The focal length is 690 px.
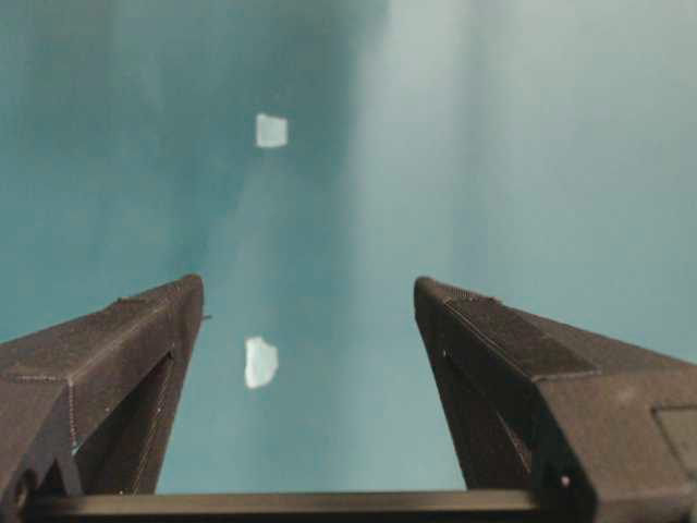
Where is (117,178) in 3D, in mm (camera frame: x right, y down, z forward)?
(-87, -31, 275)

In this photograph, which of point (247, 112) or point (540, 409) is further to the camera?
point (247, 112)

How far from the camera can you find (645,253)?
28.9 centimetres

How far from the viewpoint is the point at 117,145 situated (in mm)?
278

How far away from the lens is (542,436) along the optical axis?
0.080 metres

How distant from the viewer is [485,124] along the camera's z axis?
294 mm

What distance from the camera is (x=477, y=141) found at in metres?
0.292

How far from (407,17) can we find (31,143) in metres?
0.165

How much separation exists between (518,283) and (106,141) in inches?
6.93

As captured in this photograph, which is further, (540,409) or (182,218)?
(182,218)

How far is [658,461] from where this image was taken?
0.069m

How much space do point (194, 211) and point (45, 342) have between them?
18.0 centimetres

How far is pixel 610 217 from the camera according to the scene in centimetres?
29.1

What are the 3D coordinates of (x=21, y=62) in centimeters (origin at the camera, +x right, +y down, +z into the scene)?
(-12.8, -7.9, 28.2)

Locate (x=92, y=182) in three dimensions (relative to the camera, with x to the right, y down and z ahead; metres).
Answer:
(-0.096, -0.030, 0.274)

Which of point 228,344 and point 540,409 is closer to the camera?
point 540,409

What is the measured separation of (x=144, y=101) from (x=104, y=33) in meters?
0.035

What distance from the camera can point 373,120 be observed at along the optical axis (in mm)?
289

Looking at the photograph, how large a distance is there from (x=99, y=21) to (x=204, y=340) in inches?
5.52

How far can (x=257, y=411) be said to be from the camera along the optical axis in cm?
26.1
